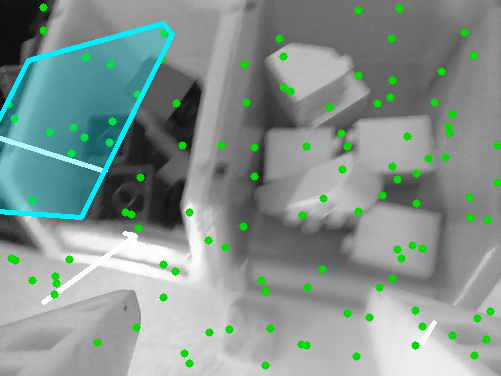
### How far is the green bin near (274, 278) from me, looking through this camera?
15.8 cm

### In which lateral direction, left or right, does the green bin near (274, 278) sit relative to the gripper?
right

